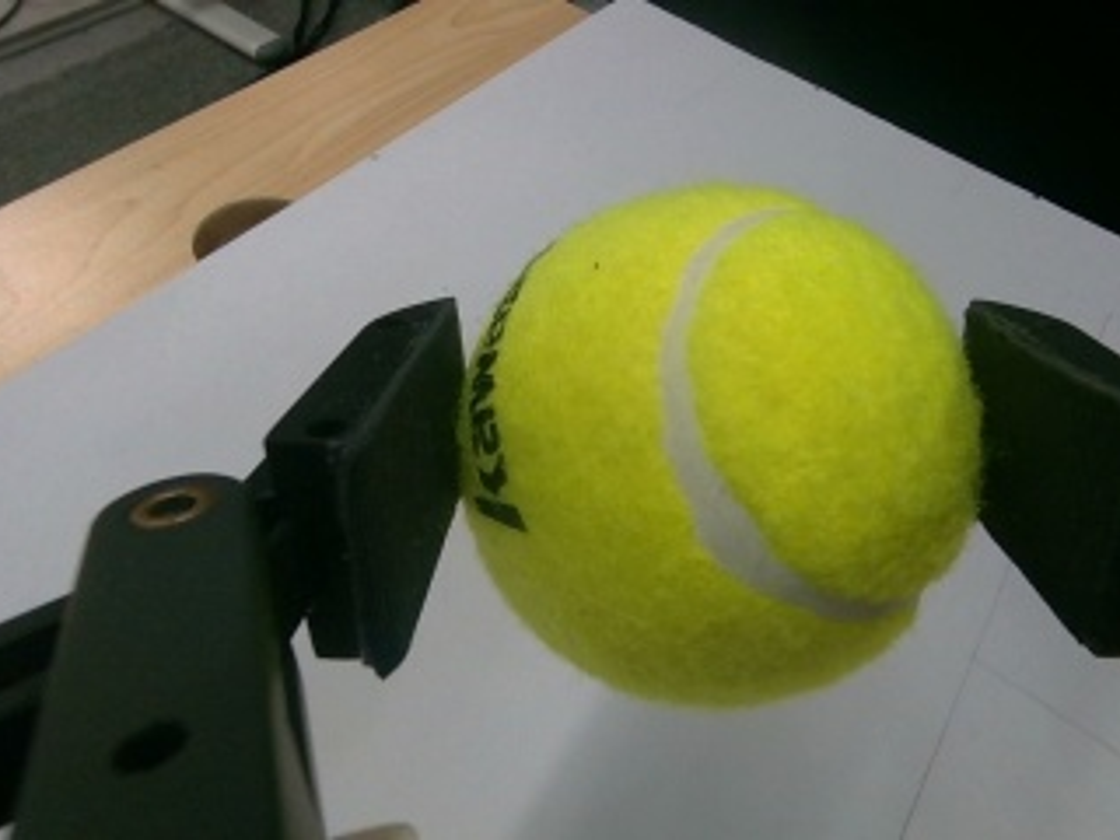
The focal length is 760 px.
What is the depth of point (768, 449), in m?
0.082
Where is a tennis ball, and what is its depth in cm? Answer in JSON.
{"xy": [719, 411], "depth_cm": 8.3}
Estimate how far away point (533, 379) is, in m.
0.090
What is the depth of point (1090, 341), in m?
0.093
